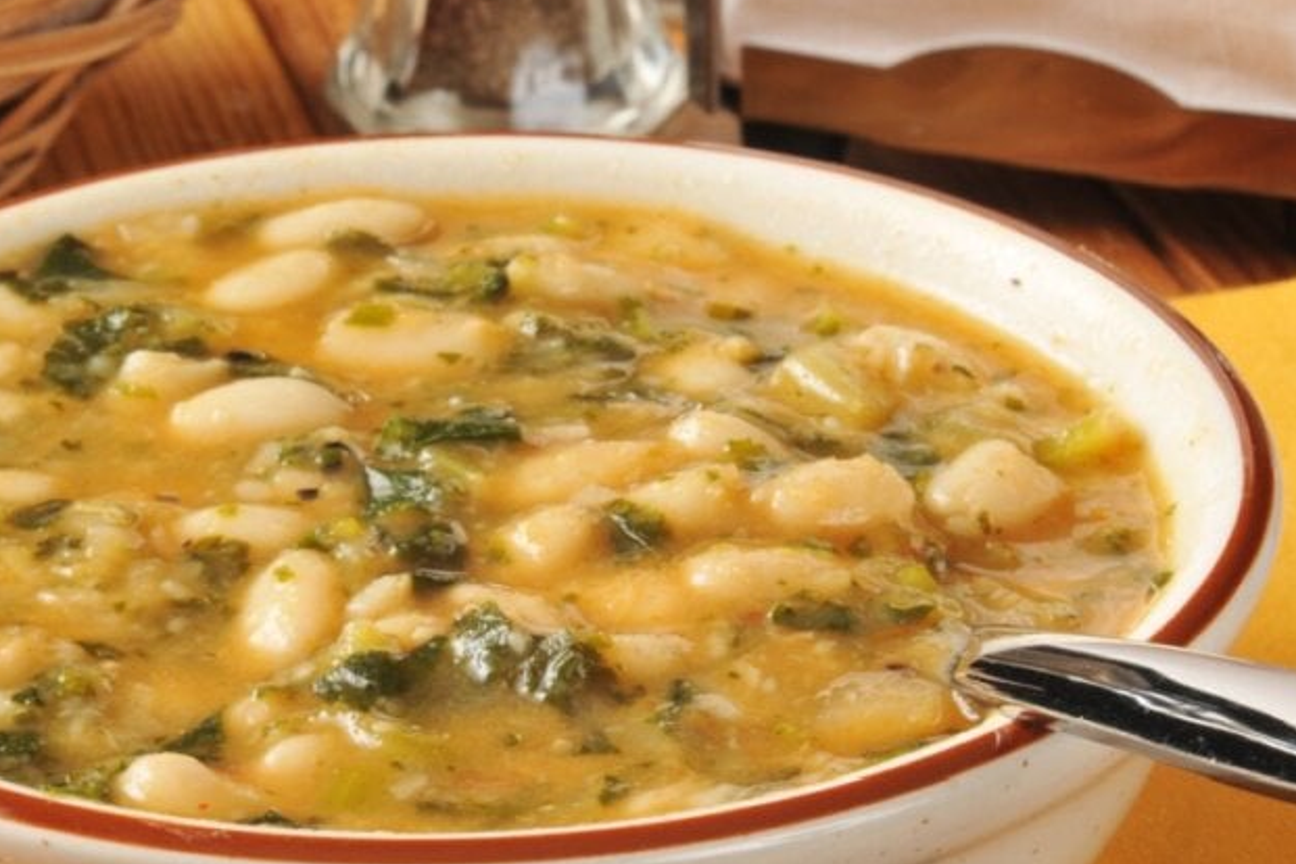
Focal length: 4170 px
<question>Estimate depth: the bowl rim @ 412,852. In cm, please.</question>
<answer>35.6 centimetres</answer>
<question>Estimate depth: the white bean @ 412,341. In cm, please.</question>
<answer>47.5 centimetres</answer>
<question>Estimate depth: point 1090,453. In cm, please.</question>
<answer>44.1 centimetres</answer>
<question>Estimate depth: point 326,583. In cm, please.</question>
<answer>42.0 centimetres</answer>
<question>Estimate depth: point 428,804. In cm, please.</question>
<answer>38.8 centimetres</answer>
